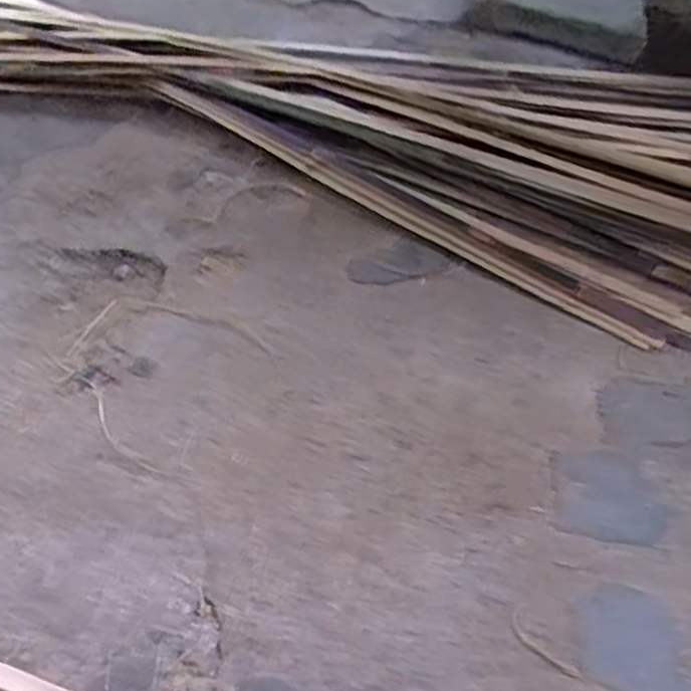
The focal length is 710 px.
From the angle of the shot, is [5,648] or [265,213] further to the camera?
[265,213]

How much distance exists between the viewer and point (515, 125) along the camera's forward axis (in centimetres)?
112.9

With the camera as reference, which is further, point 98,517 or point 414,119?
point 414,119

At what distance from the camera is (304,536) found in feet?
2.291

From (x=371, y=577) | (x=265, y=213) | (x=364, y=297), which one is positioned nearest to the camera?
(x=371, y=577)

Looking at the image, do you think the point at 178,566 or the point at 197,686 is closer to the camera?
the point at 197,686

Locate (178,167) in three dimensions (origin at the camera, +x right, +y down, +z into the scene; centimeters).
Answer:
(-27.7, -29.2, 116.8)

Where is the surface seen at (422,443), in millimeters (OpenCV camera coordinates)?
(83, 108, 778)

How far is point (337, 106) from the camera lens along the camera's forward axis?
1.165 m

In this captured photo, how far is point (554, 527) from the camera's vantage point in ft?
2.316

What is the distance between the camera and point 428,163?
3.591ft

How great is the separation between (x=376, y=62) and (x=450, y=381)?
688 mm

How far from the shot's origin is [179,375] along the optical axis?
850 mm

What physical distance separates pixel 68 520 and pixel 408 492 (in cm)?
35.5

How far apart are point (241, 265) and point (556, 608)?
60.2 cm

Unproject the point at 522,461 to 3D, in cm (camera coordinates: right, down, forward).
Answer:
(18.7, 12.4, 75.9)

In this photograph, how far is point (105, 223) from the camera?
1.055 meters

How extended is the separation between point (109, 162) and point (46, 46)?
0.345 metres

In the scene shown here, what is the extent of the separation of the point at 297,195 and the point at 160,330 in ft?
1.075

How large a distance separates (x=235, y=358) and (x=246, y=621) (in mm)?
338

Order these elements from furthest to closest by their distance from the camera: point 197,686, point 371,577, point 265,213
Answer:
point 265,213
point 371,577
point 197,686

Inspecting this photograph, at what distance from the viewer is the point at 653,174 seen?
3.553 ft

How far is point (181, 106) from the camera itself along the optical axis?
3.992ft
